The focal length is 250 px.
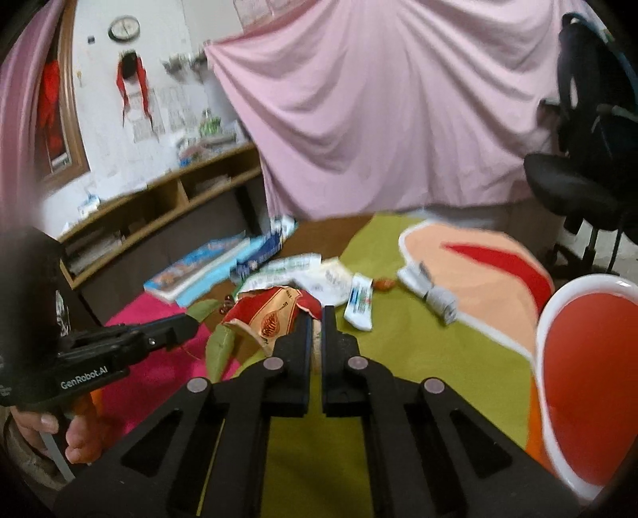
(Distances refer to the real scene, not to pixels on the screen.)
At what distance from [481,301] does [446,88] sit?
0.881 metres

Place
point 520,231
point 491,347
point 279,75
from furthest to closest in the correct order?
1. point 279,75
2. point 520,231
3. point 491,347

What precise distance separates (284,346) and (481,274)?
0.194 meters

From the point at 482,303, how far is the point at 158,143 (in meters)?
1.352

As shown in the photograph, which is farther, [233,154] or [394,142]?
[233,154]

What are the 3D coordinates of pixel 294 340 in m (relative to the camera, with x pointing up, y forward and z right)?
(-0.033, 0.088, -0.008)

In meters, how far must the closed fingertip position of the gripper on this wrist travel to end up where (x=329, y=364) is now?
0.052

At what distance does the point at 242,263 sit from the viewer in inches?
11.69

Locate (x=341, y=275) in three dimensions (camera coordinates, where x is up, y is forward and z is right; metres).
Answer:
(-0.021, 0.241, 0.027)

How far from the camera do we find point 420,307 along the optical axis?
0.184 meters

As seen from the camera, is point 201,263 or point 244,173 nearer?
point 201,263

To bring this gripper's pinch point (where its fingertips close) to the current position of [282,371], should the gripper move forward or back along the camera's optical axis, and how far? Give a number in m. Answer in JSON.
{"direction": "back", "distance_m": 0.059}

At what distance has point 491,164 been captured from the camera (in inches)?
27.79

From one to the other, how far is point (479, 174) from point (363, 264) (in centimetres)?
82.6

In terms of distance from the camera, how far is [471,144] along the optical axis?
2.334 feet

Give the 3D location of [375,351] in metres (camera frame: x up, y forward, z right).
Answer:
(-0.066, 0.155, 0.041)

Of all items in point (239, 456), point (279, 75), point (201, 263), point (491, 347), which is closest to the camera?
point (239, 456)

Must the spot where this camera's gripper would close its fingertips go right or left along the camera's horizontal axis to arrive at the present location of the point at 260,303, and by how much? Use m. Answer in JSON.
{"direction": "left", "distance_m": 0.030}

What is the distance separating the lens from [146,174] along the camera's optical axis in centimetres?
93.0

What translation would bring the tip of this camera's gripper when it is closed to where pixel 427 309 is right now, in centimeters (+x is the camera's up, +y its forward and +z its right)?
(-0.8, 5.0, 9.0)

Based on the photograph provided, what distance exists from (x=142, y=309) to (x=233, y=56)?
1.181 metres

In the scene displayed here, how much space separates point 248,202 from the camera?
1426 mm

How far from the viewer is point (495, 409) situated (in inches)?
3.58

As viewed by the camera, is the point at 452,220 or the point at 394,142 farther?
the point at 452,220

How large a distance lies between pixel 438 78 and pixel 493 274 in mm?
859

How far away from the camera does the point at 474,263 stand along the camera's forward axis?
202 mm

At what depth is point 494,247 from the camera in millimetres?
221
